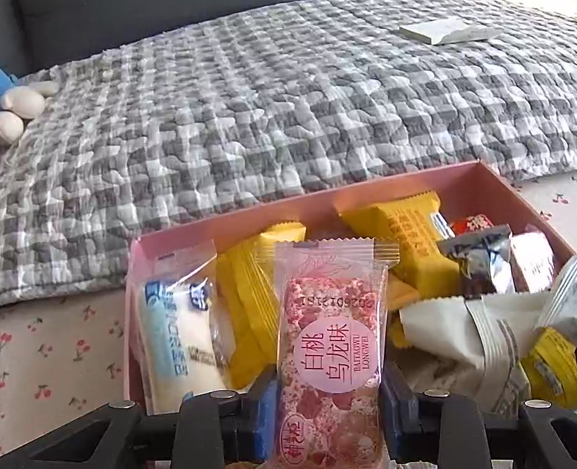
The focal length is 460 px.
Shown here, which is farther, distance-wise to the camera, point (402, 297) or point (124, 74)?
point (124, 74)

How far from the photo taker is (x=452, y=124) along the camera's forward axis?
35.1 cm

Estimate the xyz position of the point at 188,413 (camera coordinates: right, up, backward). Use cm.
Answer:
(-2.1, -3.6, -8.8)

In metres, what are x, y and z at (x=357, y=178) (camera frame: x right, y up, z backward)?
(0.050, 0.042, -0.339)

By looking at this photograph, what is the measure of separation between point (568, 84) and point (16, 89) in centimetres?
62.6

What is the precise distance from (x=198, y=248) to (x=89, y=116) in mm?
272

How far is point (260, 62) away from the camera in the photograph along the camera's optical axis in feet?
1.585

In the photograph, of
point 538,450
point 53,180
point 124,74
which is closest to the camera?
point 538,450

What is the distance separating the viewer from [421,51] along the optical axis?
41.8cm

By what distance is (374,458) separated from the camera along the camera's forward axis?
11.7cm

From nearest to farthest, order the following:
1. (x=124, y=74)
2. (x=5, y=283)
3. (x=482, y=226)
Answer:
(x=482, y=226)
(x=5, y=283)
(x=124, y=74)

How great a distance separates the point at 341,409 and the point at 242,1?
28.77 inches

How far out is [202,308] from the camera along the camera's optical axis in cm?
23.0

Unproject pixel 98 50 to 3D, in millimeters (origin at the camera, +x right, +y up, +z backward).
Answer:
(-317, 304, -677)

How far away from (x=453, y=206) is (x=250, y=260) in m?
0.162

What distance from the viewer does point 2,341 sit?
299 millimetres

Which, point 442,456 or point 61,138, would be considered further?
point 61,138

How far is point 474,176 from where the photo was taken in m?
0.317

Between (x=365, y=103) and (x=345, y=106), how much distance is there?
0.017m

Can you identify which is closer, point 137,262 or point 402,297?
point 402,297

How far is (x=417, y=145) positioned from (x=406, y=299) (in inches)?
6.45

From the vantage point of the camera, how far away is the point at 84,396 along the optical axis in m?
0.259

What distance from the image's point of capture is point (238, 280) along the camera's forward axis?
9.84 inches
